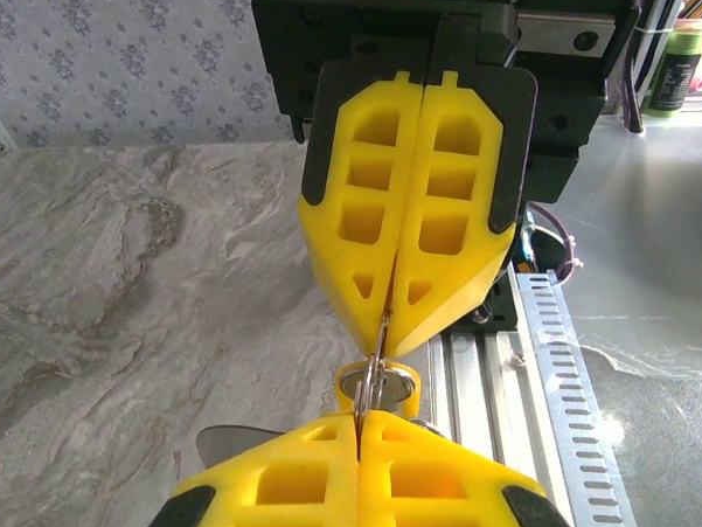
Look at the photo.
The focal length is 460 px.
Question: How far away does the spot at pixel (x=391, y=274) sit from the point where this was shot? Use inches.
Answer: Approx. 4 in.

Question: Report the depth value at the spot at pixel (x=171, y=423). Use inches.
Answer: Approx. 15 in.

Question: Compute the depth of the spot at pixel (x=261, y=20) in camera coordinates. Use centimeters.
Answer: Approx. 13 cm.

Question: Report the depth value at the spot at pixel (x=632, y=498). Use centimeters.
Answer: Approx. 31 cm.

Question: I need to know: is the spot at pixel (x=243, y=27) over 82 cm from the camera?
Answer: No.

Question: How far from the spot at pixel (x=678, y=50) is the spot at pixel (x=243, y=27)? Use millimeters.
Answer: Approx. 580 mm.

